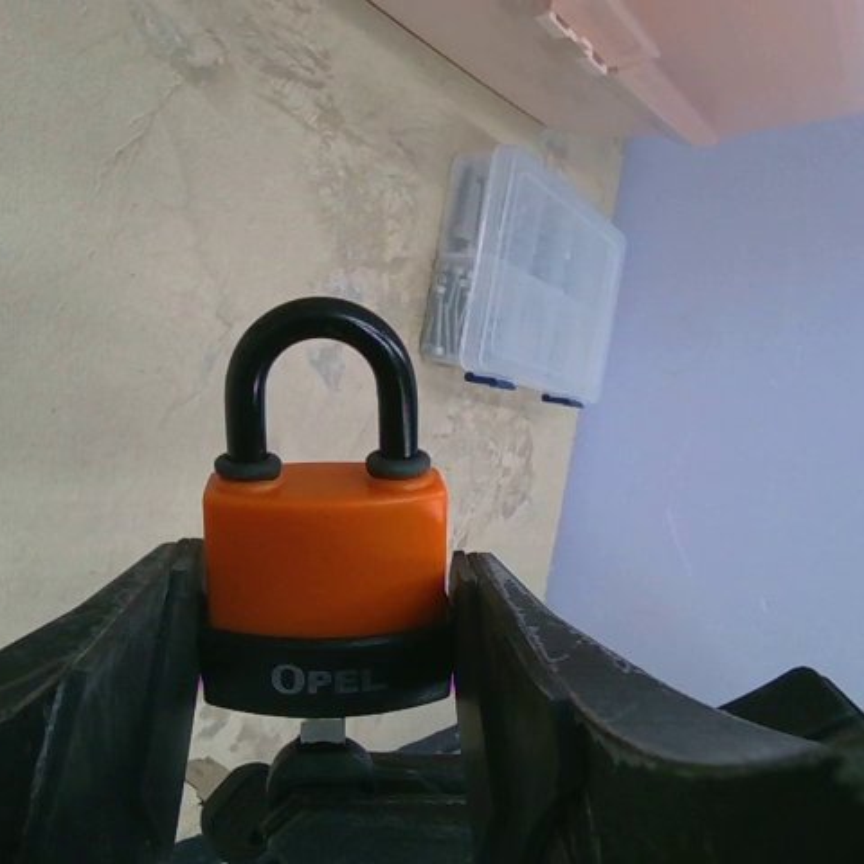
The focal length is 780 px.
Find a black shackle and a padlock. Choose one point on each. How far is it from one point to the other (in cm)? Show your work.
Black shackle: pixel (305, 319), depth ~ 12.3 cm
Padlock: pixel (324, 625), depth ~ 12.7 cm
Gap across the image ~ 5.0 cm
Depth gap = 12.7 - 12.3 = 0.4 cm
Distance = sqrt(gap across the image**2 + depth gap**2) = sqrt(5.0**2 + 0.4**2) = 5.0 cm
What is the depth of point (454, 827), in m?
0.151
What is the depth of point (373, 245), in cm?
42.7
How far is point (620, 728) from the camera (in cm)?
6.8
